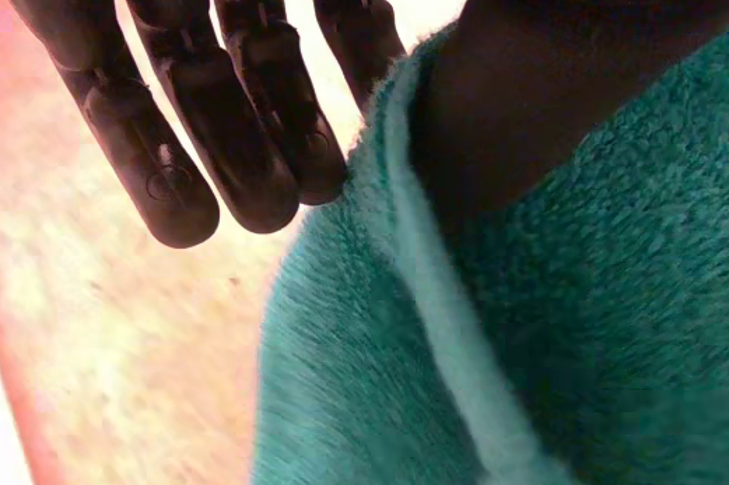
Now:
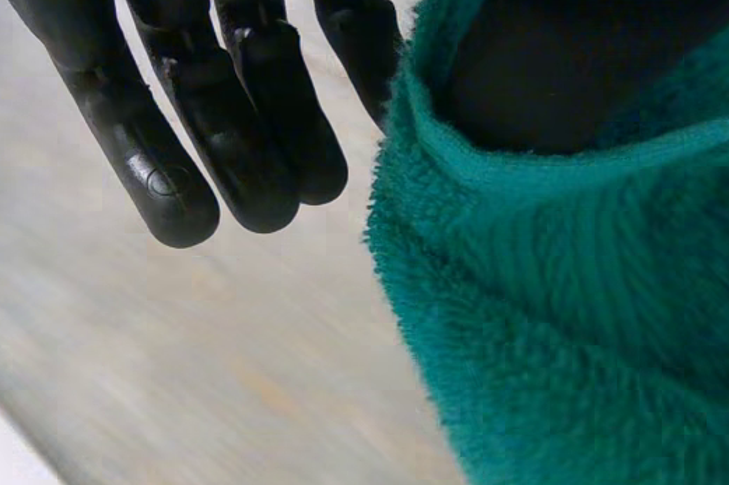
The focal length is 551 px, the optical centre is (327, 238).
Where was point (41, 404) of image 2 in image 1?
[29, 359]
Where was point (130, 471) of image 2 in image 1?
[85, 454]
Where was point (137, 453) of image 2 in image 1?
[98, 439]
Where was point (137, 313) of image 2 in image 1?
[148, 307]
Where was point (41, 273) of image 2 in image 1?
[76, 238]
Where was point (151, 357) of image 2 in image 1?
[145, 352]
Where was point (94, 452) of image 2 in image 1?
[59, 423]
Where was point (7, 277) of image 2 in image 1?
[45, 231]
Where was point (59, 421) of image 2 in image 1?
[39, 381]
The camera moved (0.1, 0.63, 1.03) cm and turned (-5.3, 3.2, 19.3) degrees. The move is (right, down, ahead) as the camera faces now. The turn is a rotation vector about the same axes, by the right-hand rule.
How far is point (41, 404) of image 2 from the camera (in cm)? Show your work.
In image 1: (29, 359)
Lens distortion: small
Without the rotation = (29, 359) rotated by (5.3, -3.2, -19.3) degrees = (46, 407)
Disparity in x = 46 - 41 = 5 px, too small to triangulate
Depth ≈ 62.7 cm
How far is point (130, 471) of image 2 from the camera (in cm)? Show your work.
In image 1: (85, 454)
Lens distortion: small
Without the rotation = (85, 454) rotated by (5.3, -3.2, -19.3) degrees = (134, 473)
Disparity in x = 134 - 130 = 4 px, too small to triangulate
Depth ≈ 58.4 cm
